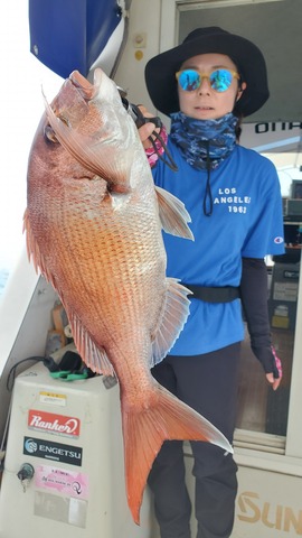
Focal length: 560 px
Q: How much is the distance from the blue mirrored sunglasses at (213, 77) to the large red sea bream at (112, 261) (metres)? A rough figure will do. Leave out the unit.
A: 0.5
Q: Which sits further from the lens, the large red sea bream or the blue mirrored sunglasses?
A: blue mirrored sunglasses
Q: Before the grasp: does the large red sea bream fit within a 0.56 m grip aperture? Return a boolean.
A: true
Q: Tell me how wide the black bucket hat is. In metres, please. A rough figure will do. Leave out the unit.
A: 0.3
